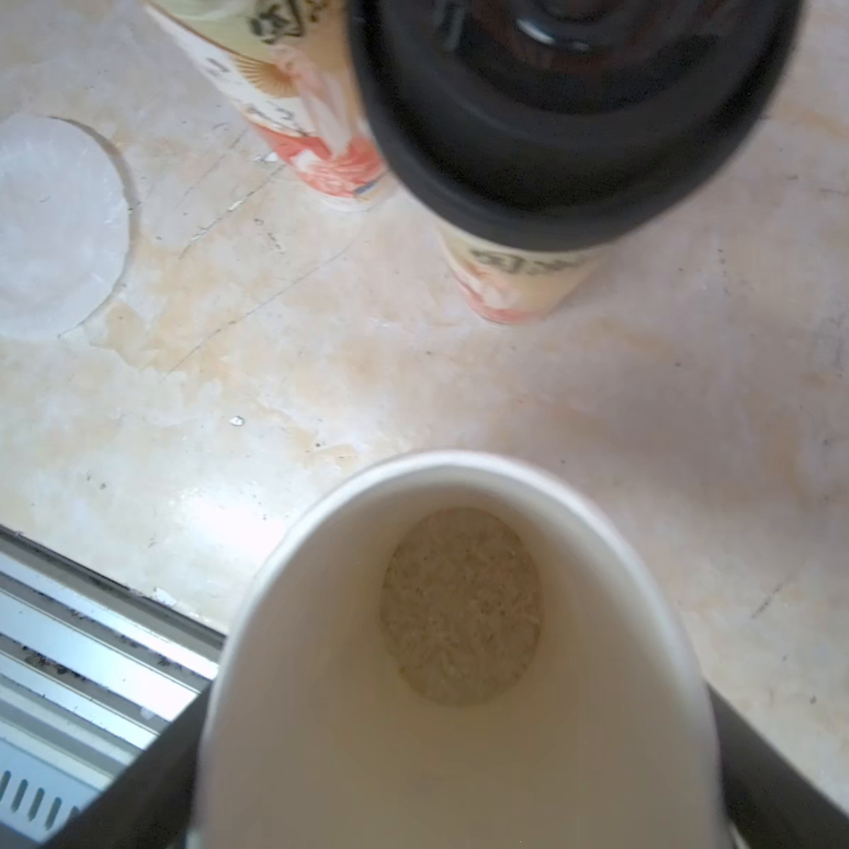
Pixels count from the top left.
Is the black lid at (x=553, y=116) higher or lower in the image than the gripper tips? Higher.
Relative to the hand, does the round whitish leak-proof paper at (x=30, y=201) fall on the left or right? Left.
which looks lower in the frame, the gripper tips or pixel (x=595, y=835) Pixel (x=595, y=835).
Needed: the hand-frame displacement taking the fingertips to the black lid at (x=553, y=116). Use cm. Right by 1.7 cm / up by 9.4 cm / forward by 3.2 cm.
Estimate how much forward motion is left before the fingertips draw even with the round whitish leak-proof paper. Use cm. 23.6 cm.
